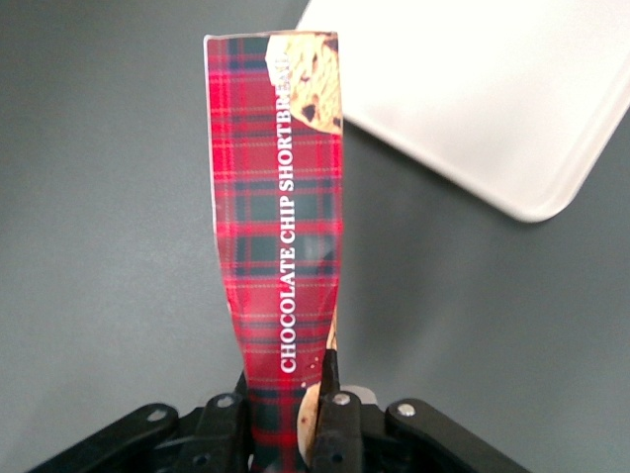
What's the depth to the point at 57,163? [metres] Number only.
0.300
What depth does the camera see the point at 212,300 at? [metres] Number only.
0.311
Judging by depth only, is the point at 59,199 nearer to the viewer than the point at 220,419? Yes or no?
No
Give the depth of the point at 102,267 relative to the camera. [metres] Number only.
0.310
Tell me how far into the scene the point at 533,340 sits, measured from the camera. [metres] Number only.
0.312
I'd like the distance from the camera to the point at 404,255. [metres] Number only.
0.309
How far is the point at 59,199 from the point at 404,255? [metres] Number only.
0.277
